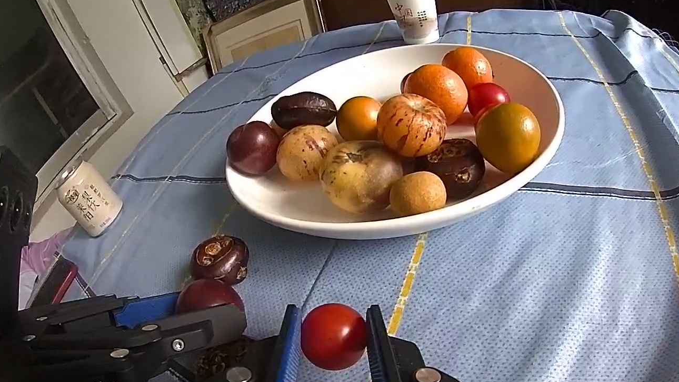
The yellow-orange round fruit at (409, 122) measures 0.036 m across.
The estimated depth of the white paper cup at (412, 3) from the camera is 0.344 m.
